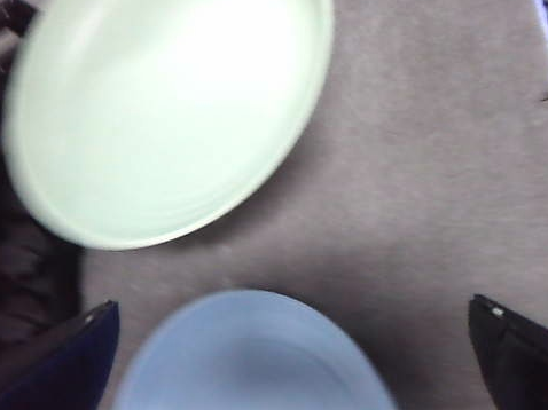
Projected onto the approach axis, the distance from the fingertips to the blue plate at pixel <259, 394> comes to 14.4cm.
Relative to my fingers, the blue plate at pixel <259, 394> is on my left.
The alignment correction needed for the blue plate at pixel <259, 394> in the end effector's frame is 2.2cm left and 14.6cm down.
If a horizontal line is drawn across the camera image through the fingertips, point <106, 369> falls below it.
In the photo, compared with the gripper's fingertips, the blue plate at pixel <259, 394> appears lower.
